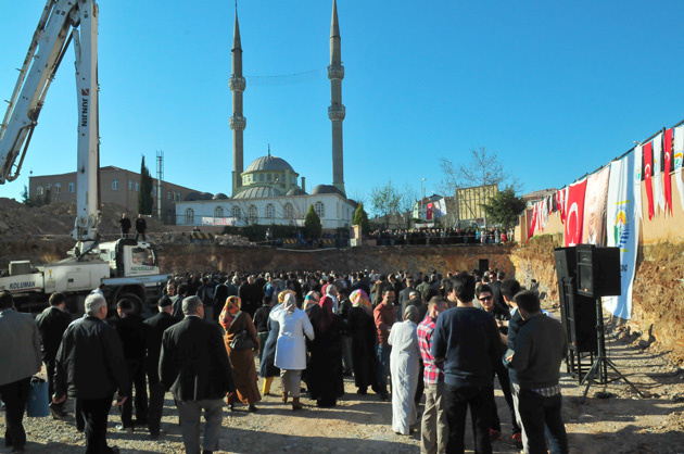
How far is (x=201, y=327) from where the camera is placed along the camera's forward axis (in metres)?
4.28

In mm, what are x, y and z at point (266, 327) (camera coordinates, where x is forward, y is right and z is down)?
(7508, -1241, 1652)

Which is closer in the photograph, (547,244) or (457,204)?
(547,244)

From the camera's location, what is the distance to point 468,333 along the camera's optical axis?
3.96m

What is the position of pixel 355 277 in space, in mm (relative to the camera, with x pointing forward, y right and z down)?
(15289, 455, 1691)

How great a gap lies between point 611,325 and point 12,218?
33.5 metres

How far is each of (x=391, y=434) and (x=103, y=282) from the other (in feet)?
34.0

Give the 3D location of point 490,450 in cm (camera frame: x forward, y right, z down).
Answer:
(400, 130, 196)

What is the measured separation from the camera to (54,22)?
577 inches

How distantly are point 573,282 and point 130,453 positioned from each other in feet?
20.6

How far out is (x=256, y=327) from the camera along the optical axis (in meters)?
7.68

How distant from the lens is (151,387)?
5422 mm

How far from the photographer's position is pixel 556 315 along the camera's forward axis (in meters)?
13.9

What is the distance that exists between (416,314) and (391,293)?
5.50 feet

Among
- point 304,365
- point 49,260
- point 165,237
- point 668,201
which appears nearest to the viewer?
point 304,365

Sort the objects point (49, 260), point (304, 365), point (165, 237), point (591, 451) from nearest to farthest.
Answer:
point (591, 451) → point (304, 365) → point (49, 260) → point (165, 237)

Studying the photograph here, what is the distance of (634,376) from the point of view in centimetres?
712

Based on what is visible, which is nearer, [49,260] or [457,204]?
[49,260]

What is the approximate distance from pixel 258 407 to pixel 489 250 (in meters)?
27.8

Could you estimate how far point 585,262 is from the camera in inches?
253

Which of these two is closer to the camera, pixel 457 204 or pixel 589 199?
pixel 589 199

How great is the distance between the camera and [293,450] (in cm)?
511

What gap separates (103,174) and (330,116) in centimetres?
3120
